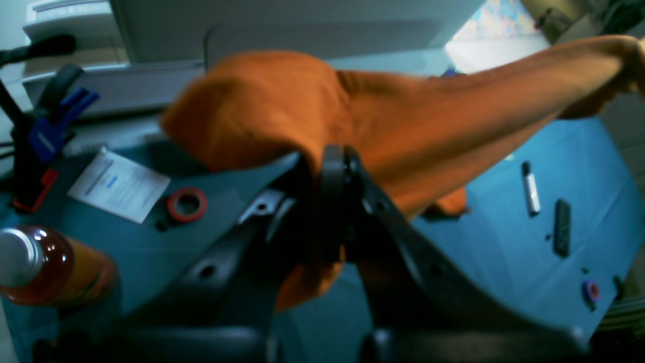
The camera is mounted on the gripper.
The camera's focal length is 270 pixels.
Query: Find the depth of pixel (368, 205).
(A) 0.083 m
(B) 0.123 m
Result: (A)
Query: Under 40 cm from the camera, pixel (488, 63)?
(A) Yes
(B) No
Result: (B)
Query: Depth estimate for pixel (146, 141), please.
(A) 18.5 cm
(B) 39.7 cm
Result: (B)
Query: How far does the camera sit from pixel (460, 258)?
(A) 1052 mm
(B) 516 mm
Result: (B)
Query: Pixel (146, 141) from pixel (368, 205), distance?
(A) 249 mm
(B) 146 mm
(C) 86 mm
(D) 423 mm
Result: (D)
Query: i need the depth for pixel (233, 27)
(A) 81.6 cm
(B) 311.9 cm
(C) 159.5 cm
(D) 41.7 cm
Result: (D)
